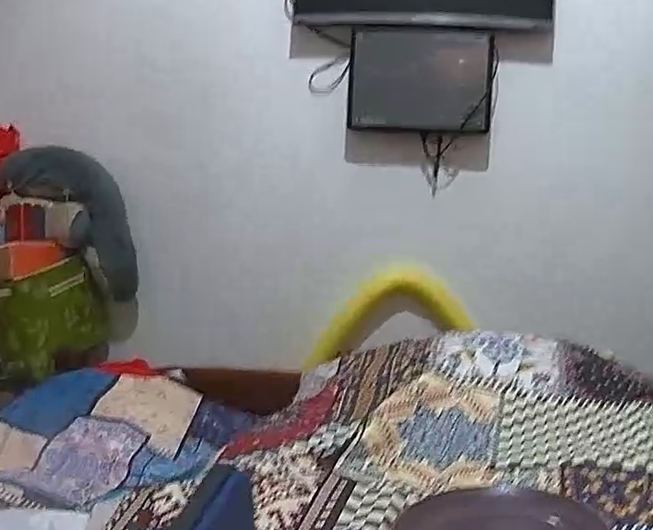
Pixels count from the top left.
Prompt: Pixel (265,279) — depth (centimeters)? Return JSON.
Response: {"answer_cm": 176.0}

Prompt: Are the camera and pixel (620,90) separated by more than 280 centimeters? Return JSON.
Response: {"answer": false}

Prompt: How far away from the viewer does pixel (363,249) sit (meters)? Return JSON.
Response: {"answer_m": 1.689}

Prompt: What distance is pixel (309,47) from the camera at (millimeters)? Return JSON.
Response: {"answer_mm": 1602}

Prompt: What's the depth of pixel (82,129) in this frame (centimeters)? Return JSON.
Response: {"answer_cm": 177.3}

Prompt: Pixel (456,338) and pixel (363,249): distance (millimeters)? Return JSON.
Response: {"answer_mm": 827}

